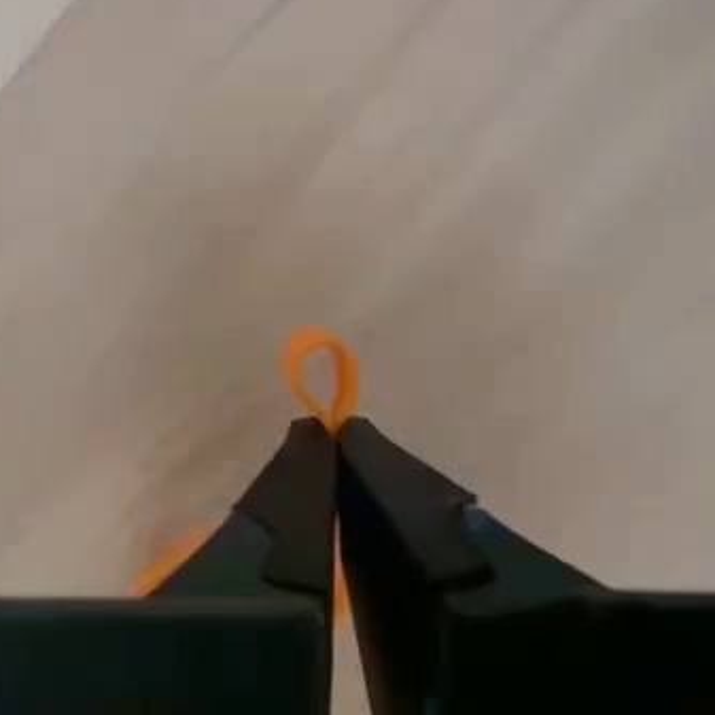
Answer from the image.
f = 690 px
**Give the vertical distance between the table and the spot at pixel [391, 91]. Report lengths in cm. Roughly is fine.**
0

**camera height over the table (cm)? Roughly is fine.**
12

